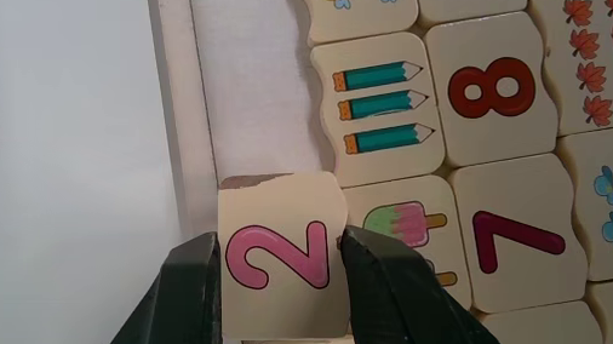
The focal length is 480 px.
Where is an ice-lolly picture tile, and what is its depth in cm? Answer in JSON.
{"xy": [379, 113], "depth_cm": 11.7}
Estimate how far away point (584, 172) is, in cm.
11.4
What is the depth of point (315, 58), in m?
0.12
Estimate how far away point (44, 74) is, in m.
0.13
